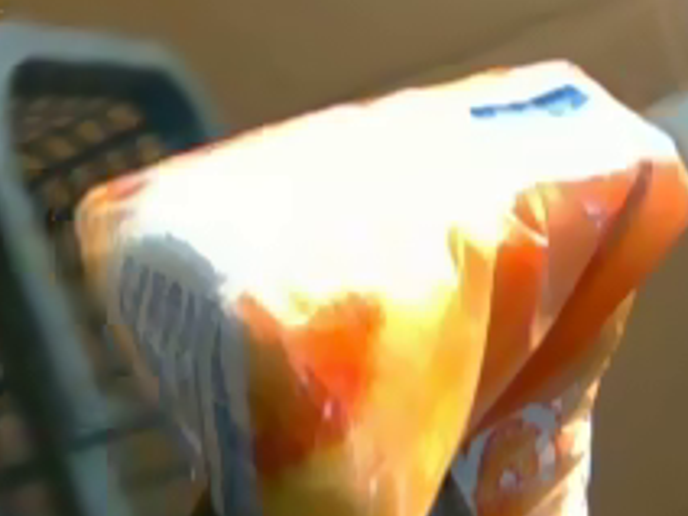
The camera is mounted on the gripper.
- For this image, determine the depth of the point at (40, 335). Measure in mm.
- 426 mm
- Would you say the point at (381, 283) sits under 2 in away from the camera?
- no
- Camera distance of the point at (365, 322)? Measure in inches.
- 2.9 in
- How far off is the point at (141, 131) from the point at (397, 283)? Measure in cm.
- 58.5 cm
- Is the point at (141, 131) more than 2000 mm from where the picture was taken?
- no
